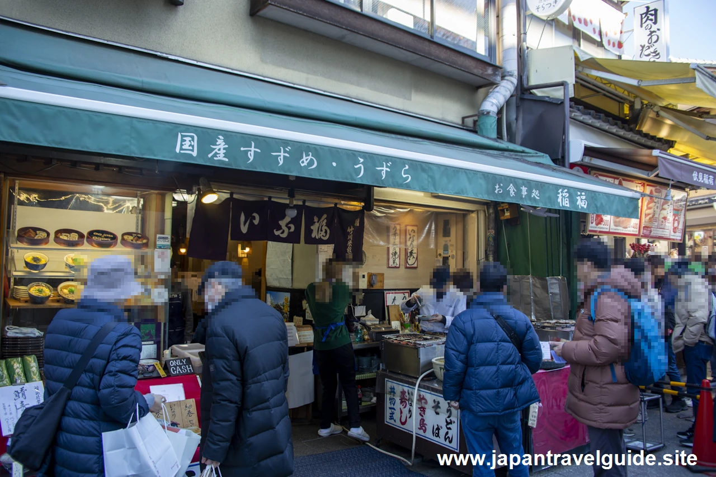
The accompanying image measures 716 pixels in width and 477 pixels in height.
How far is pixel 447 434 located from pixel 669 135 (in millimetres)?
9388

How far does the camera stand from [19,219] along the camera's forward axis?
198 inches

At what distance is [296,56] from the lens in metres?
6.33

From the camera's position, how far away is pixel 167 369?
203 inches

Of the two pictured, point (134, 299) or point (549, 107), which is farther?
point (549, 107)

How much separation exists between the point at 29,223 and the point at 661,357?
19.7 ft

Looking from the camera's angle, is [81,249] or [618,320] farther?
[81,249]

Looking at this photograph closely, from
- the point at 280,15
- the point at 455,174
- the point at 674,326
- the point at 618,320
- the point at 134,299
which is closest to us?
the point at 134,299

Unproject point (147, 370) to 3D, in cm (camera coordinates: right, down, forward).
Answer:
(-215, 135, 504)

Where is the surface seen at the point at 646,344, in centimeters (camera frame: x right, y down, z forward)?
(223, 82, 381)

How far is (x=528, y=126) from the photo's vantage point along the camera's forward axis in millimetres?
8477

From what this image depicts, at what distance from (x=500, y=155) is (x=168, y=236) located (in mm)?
4373

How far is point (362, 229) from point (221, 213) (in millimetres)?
2006

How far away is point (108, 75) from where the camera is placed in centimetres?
411

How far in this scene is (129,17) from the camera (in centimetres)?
515

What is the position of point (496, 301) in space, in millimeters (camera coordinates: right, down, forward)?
(1131, 512, 4023)

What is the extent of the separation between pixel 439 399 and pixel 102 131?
3.91 meters

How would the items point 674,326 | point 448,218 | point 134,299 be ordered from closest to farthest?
point 134,299 < point 674,326 < point 448,218

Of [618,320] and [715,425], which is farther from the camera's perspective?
[715,425]

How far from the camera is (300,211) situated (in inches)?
250

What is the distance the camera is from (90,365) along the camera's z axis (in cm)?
287

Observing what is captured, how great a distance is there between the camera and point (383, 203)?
768 centimetres

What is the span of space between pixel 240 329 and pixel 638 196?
587 cm
